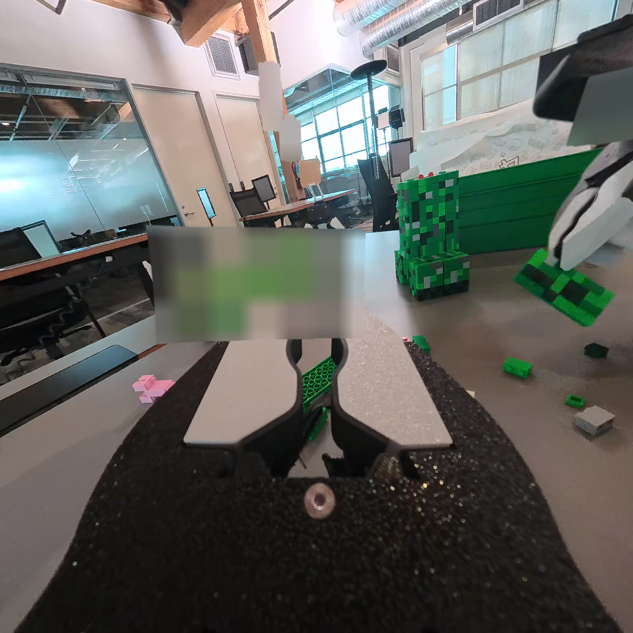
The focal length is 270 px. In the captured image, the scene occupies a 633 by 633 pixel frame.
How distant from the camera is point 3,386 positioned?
1.268ft

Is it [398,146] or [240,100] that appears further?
[240,100]

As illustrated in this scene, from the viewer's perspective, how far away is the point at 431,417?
0.069m

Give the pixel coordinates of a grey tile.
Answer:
(594, 419)

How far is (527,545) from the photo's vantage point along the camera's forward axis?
0.156 ft

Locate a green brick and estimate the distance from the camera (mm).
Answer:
(517,367), 205 mm

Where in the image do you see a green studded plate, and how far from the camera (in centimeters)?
(316, 380), 24.3 centimeters

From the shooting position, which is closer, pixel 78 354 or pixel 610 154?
pixel 610 154

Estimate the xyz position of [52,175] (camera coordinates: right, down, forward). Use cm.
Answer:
(-270.7, -145.1, 272.7)

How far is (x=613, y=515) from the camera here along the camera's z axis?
0.404 ft

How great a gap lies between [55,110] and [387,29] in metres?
4.661

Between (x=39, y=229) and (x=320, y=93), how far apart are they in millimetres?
5007

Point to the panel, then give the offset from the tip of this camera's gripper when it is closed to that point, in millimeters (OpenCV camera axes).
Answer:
[565, 287], offset (200, -14, 70)

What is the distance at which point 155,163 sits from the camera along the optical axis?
346.1cm

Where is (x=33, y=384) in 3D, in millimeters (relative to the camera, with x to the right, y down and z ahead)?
(-398, 96, 373)

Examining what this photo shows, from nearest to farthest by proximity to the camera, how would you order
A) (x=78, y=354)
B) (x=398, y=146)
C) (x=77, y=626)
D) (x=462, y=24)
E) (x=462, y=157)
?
(x=77, y=626), (x=78, y=354), (x=462, y=157), (x=398, y=146), (x=462, y=24)

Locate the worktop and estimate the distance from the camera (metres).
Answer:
(479,342), 0.253 metres

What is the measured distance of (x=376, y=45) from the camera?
437.8 cm

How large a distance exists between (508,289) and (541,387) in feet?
0.586

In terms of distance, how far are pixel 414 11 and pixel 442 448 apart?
6.007m

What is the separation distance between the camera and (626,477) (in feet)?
0.443

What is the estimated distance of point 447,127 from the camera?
1.631 ft
